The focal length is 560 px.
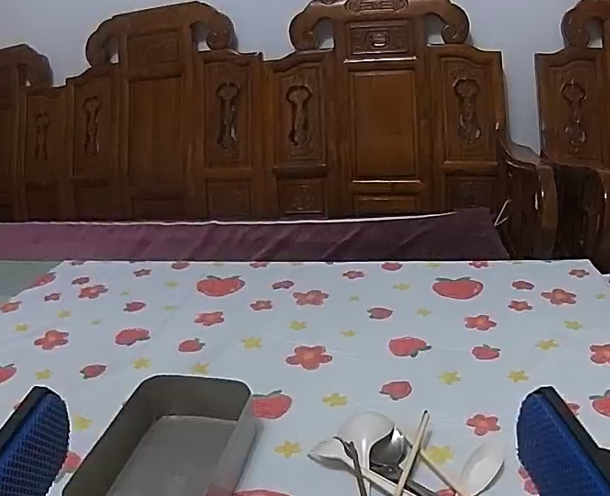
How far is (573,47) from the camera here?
1404 millimetres

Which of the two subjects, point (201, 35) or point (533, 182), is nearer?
point (533, 182)

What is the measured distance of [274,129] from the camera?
1606 millimetres

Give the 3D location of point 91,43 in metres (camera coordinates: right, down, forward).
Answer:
(-0.717, -0.687, 1.680)

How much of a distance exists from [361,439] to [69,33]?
1.76 metres

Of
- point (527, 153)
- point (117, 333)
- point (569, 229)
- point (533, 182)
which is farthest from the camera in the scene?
point (527, 153)

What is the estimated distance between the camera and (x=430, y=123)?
151.5 centimetres

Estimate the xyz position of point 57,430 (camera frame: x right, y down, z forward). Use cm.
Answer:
(-5.3, 3.9, 10.5)

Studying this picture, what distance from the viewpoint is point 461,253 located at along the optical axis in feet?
4.13

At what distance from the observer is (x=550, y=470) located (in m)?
0.10

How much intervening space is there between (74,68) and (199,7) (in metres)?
0.52

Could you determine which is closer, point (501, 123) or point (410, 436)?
point (410, 436)

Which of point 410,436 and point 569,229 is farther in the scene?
point 569,229

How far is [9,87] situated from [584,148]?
1.95 m

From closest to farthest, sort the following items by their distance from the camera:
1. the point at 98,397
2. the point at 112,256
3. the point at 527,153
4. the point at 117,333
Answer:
the point at 98,397
the point at 117,333
the point at 527,153
the point at 112,256

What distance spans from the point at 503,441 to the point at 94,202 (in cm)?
156.7

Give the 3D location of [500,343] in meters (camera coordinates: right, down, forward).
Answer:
(0.252, 0.123, 0.677)

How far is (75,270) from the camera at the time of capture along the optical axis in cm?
102.1

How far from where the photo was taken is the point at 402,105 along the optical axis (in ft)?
5.01

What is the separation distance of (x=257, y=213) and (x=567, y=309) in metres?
1.05

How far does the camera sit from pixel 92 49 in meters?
1.69

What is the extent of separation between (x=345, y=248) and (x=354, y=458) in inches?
34.67

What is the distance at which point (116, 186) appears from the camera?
1.72m
